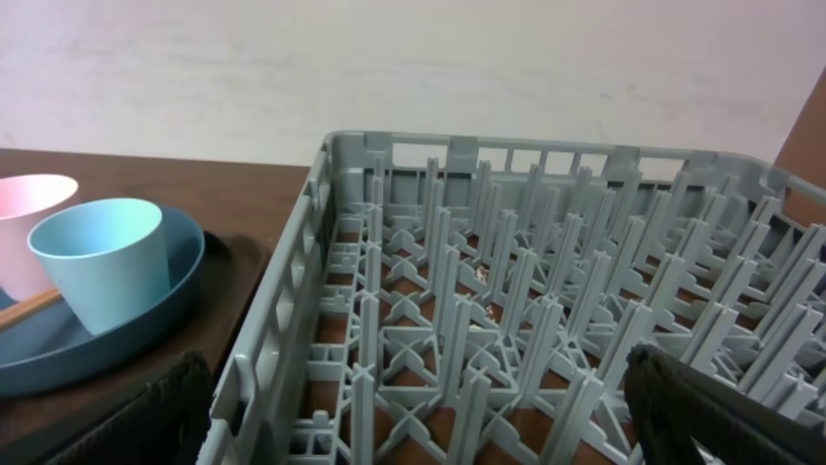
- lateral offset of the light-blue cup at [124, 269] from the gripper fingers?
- Best guess: 18.7cm left.
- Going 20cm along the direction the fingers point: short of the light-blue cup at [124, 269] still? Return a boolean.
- False
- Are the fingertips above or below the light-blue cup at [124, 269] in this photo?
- In the photo, the fingertips are below the light-blue cup at [124, 269].
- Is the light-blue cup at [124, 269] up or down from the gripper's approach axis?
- Move the gripper down.
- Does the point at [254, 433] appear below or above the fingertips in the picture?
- In the picture, the point at [254, 433] is below the fingertips.
